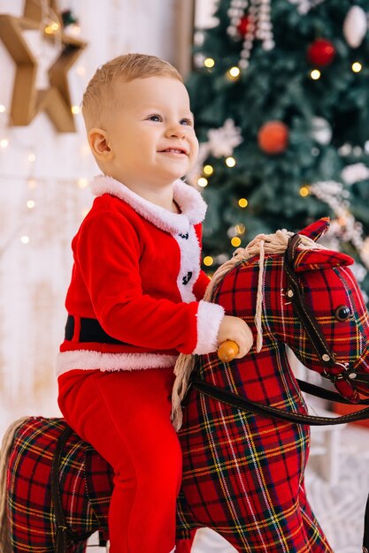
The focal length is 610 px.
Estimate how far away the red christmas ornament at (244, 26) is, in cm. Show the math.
Edges: (246, 14), (241, 37)
Physical size ≈ 10.0 cm
Apparent size = √((246 − 241)² + (37 − 14)²) = 24 px
Depth = focal length × physical size / apparent size = 610 × 10.0 / 24 = 254.2 cm
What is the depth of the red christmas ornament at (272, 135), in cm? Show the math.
Edges: (272, 121), (272, 154)
Physical size ≈ 13.9 cm
Apparent size = 154 − 121 = 33 px
Depth = focal length × physical size / apparent size = 610 × 13.9 / 33 = 256.9 cm
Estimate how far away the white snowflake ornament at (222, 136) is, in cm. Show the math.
Edges: (227, 119), (227, 157)
Physical size ≈ 18.4 cm
Apparent size = 157 − 119 = 38 px
Depth = focal length × physical size / apparent size = 610 × 18.4 / 38 = 295.4 cm
